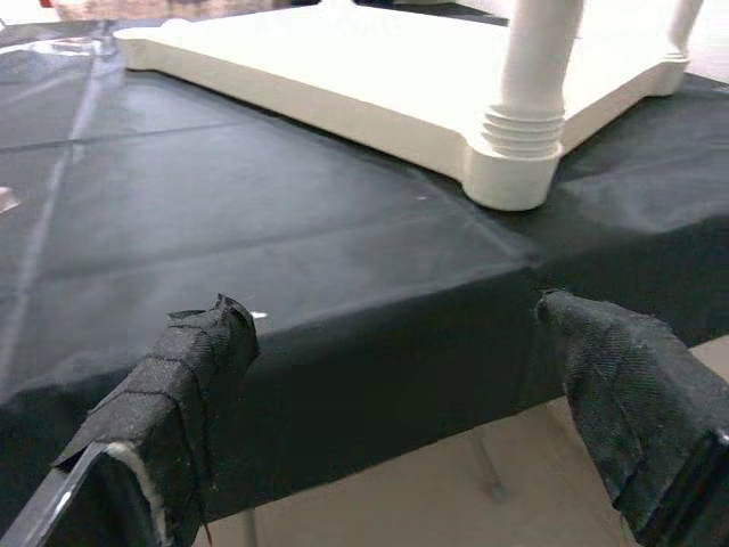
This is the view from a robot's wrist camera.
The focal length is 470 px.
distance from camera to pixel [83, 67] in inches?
21.3 inches
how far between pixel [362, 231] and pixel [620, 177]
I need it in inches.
7.4 inches
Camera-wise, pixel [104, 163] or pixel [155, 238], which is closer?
Pixel [155, 238]
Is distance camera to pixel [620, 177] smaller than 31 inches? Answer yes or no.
Yes
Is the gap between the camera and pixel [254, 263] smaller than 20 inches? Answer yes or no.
Yes
